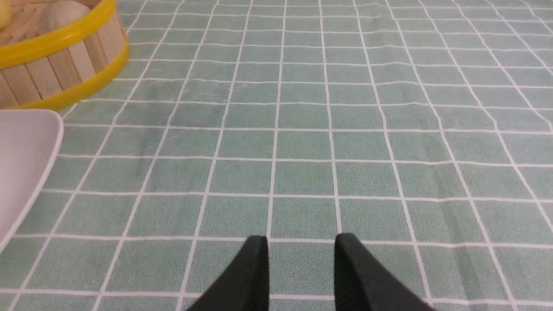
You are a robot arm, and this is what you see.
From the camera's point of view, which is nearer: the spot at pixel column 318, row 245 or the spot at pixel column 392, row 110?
The spot at pixel column 318, row 245 is closest.
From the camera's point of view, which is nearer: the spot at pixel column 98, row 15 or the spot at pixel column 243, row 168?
The spot at pixel column 243, row 168 is closest.
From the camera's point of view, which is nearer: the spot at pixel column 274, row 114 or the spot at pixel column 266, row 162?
The spot at pixel column 266, row 162 is closest.
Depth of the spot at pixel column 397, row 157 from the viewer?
Close to 12.7 inches.
